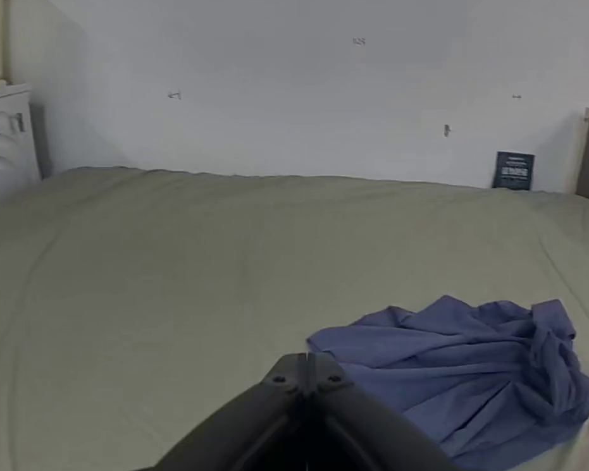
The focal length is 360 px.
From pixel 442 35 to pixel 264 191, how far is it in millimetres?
810

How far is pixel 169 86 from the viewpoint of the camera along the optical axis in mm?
1164

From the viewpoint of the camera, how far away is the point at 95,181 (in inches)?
42.05

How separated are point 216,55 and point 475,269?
3.393 ft

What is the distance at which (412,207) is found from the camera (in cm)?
94.4

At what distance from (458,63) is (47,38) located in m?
1.59

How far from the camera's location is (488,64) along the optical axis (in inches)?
41.67

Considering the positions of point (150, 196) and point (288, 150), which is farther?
point (288, 150)

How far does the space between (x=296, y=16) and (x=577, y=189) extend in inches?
48.60

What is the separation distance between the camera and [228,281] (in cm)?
61.3

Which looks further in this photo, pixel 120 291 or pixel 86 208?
pixel 86 208

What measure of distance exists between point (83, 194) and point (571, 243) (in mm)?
1348

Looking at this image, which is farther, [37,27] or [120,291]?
[37,27]

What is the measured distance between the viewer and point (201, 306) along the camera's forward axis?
0.55 m

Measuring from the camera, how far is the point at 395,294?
58.5 cm

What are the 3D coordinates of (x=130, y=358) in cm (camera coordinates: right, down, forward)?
(-22.0, 17.0, 44.0)

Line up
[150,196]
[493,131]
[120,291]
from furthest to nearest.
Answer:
[493,131], [150,196], [120,291]

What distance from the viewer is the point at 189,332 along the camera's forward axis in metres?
0.49

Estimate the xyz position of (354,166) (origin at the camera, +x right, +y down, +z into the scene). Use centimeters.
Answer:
(21.5, -24.5, 125.6)

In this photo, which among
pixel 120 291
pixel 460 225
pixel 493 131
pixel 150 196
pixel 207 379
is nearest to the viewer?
pixel 207 379

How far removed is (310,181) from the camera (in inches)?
44.37

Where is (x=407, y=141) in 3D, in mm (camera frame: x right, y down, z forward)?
(403, -331, 1205)

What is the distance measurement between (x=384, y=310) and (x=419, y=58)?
93.3 centimetres
